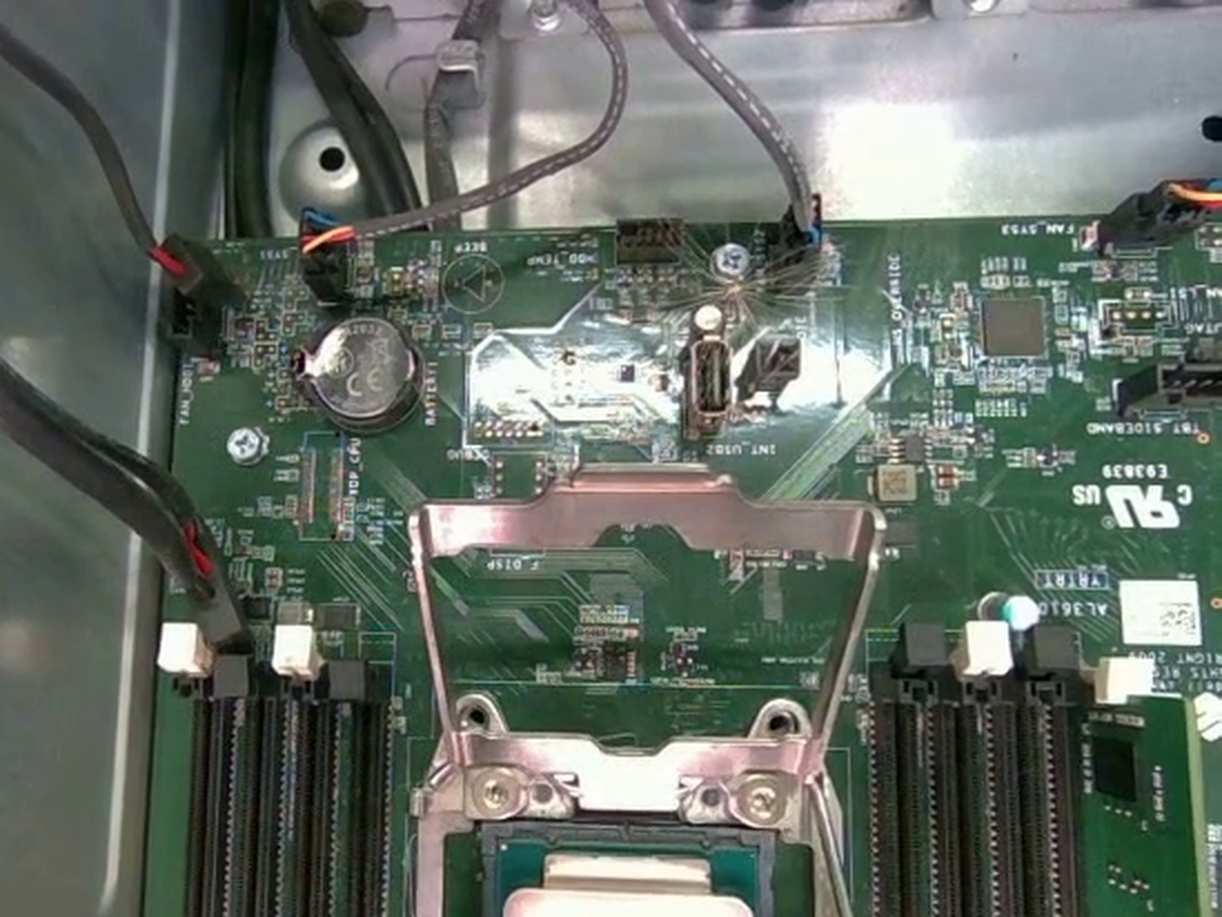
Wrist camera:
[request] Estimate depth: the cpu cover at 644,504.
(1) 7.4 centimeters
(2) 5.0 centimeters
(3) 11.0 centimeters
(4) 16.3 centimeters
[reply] 3
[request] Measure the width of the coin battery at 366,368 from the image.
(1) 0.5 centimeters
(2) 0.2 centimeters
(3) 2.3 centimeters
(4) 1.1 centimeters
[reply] 3
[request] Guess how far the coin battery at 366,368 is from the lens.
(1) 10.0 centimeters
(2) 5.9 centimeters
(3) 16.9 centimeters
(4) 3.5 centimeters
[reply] 3
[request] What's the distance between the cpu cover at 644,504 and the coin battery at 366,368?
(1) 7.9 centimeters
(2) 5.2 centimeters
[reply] 1
